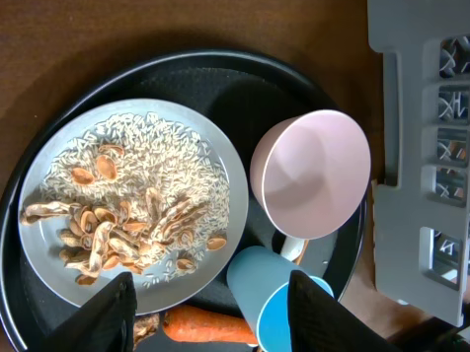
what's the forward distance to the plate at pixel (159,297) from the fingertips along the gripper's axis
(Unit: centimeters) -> Roughly 14.4 cm ahead of the tips.
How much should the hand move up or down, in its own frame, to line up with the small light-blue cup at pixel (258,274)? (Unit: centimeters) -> Go 13.0 cm down.
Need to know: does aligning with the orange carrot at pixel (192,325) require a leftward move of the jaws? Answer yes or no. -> yes
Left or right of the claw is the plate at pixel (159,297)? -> Easy: left.
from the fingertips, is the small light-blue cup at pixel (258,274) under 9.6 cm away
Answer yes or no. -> no
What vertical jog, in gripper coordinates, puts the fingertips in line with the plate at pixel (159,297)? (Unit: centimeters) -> The up/down move of the end effector in its own frame that lines it up with the plate at pixel (159,297) is 15.8 cm down.
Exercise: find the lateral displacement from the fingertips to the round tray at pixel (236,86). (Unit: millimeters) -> Just about 21 mm to the right.
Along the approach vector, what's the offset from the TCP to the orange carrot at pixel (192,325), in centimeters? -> I'd say 13.2 cm.
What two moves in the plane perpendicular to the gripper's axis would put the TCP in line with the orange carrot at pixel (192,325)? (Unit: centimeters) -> Go 2.0 cm to the left and 18.2 cm down.
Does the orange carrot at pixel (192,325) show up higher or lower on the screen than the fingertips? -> The orange carrot at pixel (192,325) is lower in the frame.
